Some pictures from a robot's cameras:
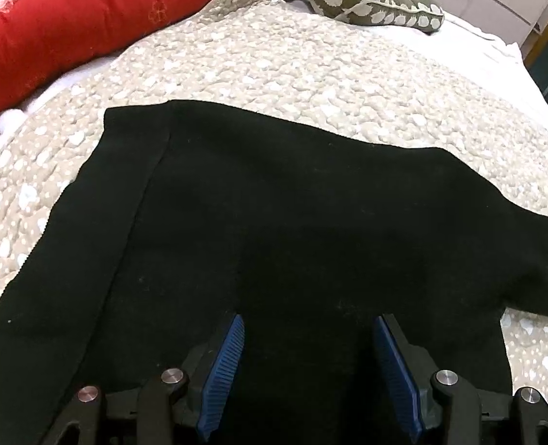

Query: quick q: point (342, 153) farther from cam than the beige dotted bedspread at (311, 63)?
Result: no
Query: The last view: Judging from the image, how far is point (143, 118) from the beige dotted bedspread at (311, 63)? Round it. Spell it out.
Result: nineteen centimetres
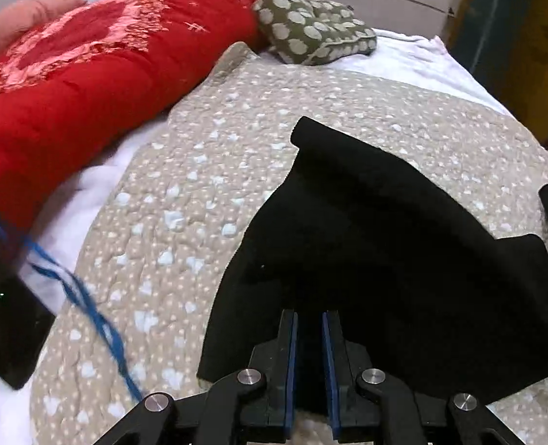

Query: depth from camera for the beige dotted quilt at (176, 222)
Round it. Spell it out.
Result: twenty-five centimetres
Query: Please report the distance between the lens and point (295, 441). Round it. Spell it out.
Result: fourteen centimetres
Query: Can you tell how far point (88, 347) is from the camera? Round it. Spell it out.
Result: sixteen centimetres
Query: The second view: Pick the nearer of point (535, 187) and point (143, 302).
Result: point (143, 302)
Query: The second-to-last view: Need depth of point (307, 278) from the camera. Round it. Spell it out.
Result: fourteen centimetres
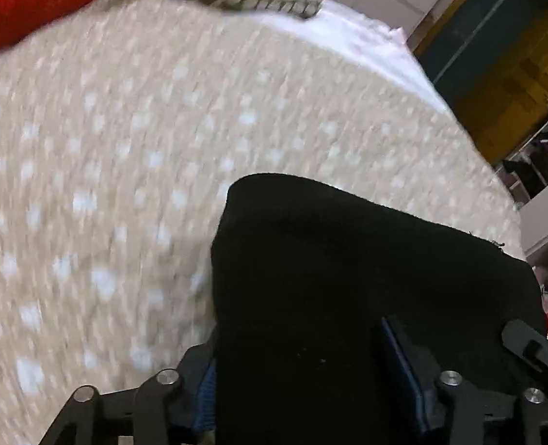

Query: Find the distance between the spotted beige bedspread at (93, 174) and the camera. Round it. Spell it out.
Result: seventeen centimetres
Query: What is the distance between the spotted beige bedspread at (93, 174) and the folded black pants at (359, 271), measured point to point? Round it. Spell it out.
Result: seventeen centimetres
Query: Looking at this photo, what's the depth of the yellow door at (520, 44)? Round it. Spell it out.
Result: one hundred eighty-three centimetres
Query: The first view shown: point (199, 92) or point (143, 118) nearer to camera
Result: point (143, 118)
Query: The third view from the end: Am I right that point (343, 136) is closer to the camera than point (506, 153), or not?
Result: yes
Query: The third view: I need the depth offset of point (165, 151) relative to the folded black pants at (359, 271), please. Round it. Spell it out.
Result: eight centimetres
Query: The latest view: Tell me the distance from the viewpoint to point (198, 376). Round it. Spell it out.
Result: eight centimetres
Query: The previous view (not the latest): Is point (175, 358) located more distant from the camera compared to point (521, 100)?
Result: no
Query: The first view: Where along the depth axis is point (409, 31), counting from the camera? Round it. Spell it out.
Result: forty-eight centimetres
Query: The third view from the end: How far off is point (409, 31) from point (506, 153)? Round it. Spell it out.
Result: thirty-seven centimetres
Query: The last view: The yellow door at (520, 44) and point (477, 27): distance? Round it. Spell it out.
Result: forty-eight centimetres
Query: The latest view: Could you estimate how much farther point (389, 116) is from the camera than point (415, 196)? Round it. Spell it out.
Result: eleven centimetres
